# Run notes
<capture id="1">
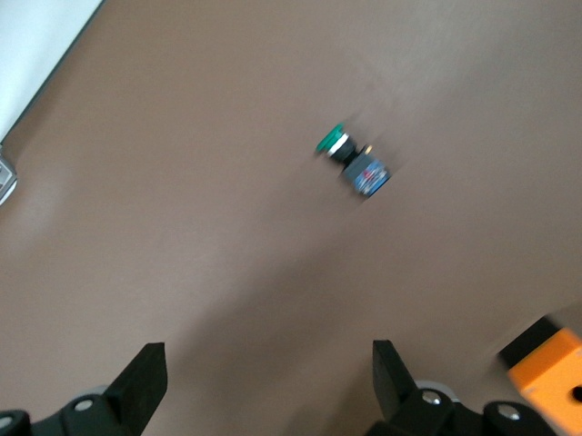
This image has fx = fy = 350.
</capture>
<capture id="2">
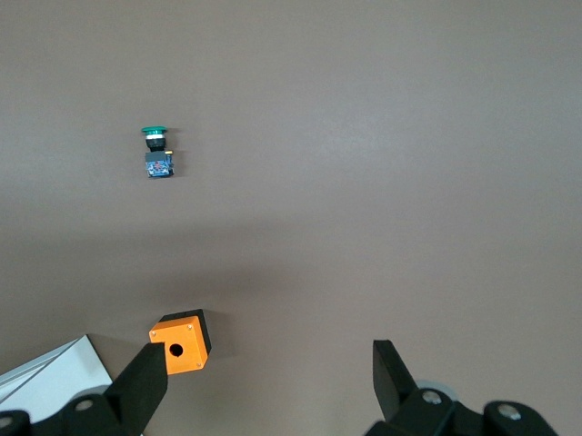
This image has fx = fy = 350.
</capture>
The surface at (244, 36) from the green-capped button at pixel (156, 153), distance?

23.0 cm

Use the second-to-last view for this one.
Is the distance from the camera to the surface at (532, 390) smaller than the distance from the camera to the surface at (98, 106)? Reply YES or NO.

YES

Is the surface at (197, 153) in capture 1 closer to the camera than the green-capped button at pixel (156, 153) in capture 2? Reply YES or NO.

YES

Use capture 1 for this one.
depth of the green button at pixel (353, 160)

37.0 cm

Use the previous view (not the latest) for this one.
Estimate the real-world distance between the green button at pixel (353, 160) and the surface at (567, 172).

22.0 cm

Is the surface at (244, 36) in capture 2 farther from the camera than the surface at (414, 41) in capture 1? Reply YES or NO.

YES

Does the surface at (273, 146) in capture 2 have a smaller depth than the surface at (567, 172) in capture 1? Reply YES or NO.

NO

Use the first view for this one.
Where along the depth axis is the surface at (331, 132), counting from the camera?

36.9 cm

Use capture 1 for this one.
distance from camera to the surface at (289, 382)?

46.4 cm

